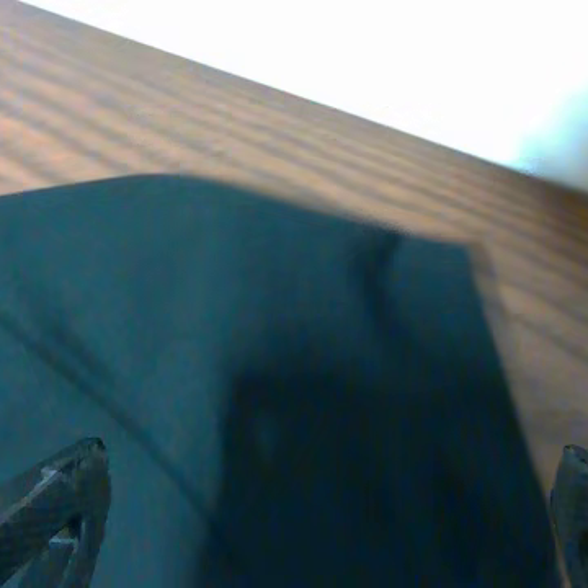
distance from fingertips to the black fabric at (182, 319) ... 73 millimetres.
